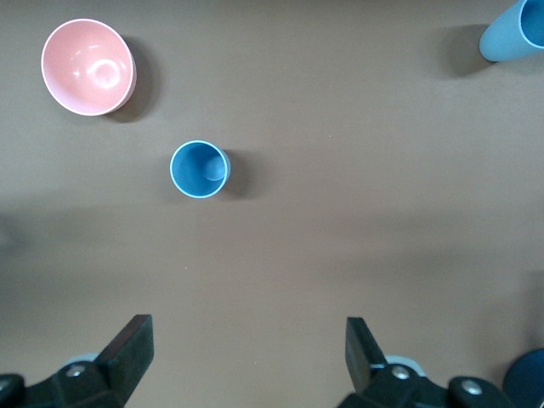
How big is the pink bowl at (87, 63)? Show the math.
Actual size ≈ 13.0 cm
Edge pixels: (45, 81), (130, 53)
Size in the image = sqrt((130 - 45)^2 + (81 - 53)^2) = 89 px
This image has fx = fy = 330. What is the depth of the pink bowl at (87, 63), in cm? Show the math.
Depth = focal length * actual size / size in the image = 330 * 13.0 / 89 = 48.2 cm
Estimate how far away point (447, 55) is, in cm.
52.0
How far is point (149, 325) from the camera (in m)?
0.148
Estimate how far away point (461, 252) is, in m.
0.572
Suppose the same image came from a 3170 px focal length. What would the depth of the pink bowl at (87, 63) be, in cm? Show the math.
Depth = focal length * actual size / size in the image = 3170 * 13.0 / 89 = 463.0 cm
